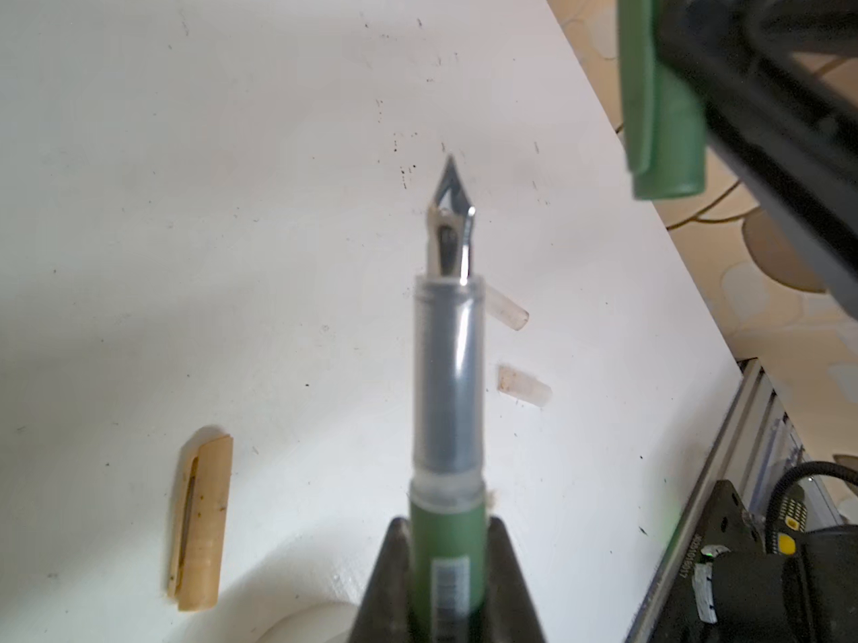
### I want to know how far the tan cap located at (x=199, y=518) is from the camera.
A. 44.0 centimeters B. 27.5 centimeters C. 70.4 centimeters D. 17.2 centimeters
D

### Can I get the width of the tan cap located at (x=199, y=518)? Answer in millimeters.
20 millimeters

